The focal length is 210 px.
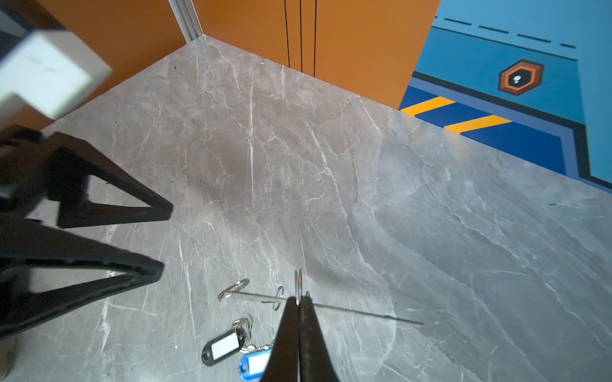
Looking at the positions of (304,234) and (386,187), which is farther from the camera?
(386,187)

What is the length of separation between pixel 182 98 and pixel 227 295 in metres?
0.418

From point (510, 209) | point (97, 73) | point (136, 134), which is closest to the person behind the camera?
point (97, 73)

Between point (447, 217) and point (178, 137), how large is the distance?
486 mm

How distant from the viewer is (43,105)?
9.5cm

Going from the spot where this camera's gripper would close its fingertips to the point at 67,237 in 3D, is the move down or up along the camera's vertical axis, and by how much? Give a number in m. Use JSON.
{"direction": "up", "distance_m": 0.025}

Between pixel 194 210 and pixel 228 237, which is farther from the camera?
pixel 194 210

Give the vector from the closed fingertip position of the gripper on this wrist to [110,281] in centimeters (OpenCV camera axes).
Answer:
(-11.3, 0.5, 3.7)

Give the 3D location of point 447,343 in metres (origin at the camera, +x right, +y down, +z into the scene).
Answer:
(0.166, 0.166, 0.238)

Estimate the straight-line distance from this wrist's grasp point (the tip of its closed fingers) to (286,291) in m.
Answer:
0.195

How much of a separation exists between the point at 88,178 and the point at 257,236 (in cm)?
19.6

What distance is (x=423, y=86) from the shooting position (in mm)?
379

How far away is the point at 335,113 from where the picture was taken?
0.437 m

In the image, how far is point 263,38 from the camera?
51.9 centimetres

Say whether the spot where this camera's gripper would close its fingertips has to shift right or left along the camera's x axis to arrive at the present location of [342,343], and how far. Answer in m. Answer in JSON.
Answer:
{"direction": "right", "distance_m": 0.050}

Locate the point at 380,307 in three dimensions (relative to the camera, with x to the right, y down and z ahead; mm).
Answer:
(99, 139, 258)

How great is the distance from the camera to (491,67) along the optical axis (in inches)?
12.13

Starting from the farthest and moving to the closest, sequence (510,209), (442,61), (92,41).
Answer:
(92,41)
(442,61)
(510,209)

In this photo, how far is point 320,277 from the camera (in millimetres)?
280

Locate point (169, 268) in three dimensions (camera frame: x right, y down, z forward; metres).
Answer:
(-0.177, 0.108, 0.295)

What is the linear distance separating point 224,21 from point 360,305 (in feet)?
2.178

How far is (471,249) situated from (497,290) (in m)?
0.049

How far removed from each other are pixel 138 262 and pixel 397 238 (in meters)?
0.291

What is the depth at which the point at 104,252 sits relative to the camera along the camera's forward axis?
11.9cm

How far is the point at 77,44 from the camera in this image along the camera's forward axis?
102mm

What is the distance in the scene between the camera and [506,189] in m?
0.332

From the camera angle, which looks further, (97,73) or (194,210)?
(194,210)
